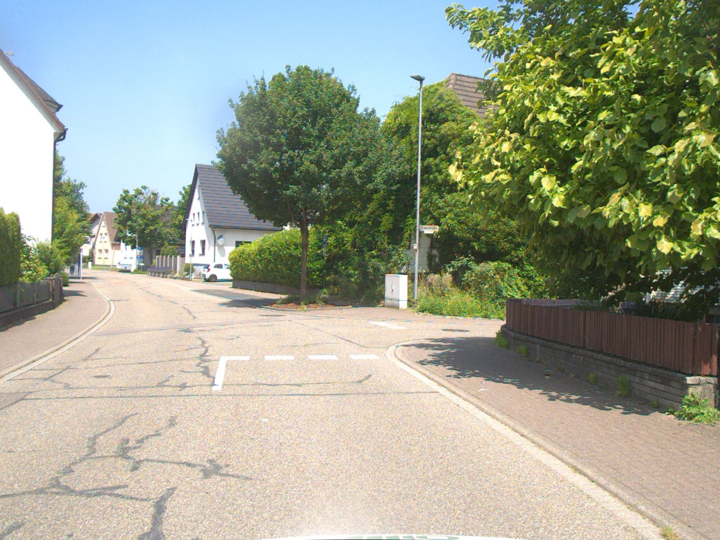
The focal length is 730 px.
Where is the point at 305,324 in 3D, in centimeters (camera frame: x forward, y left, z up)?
(1912, 142, -137)

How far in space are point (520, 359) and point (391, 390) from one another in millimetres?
3548

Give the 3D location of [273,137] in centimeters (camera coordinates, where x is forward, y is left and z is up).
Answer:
(2393, 286, 418)

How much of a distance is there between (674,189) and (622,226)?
4.93 ft

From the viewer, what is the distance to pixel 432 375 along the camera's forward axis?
10.3 meters

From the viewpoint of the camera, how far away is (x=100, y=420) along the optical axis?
738cm

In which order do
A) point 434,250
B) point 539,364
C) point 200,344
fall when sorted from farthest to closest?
point 434,250 > point 200,344 > point 539,364

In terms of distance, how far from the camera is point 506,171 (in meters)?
9.14

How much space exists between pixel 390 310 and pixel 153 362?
45.3 feet

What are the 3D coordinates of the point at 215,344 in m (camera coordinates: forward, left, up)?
(14.43, 2.86, -1.40)

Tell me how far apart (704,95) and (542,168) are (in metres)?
2.31

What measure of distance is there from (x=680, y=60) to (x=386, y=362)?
21.4 feet

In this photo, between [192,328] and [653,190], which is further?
[192,328]

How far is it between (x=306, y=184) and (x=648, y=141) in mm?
16554

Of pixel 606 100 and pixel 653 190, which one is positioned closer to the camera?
pixel 653 190

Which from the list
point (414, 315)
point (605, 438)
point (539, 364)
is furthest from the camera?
point (414, 315)

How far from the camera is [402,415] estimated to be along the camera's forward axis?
25.2 ft

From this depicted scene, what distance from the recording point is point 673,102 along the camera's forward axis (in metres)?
7.83

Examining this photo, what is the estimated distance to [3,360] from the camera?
11722 millimetres

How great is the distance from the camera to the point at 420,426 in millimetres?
7063

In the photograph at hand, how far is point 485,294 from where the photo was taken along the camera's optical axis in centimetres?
2452

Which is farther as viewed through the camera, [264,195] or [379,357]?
[264,195]

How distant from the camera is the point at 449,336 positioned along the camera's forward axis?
53.9 ft
